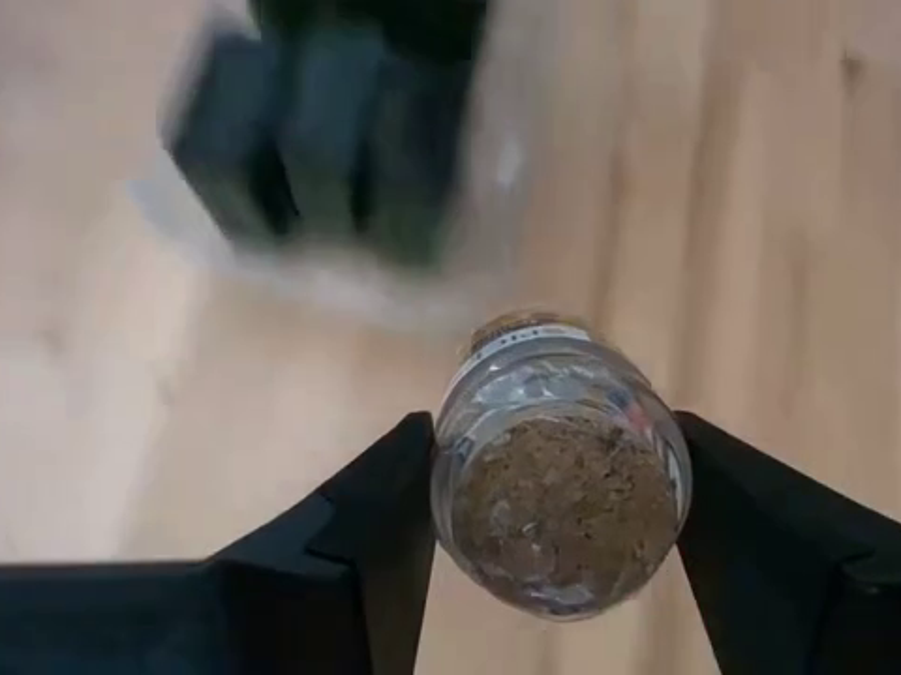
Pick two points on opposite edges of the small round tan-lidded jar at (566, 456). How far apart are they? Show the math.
Physical size ≈ 4.3 cm
Opposite edges: (499, 597), (617, 350)
Apparent size = √((617 − 499)² + (597 − 350)²) = 274 px
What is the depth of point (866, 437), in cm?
33.2
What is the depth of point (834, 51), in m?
0.385
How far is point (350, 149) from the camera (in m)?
0.218
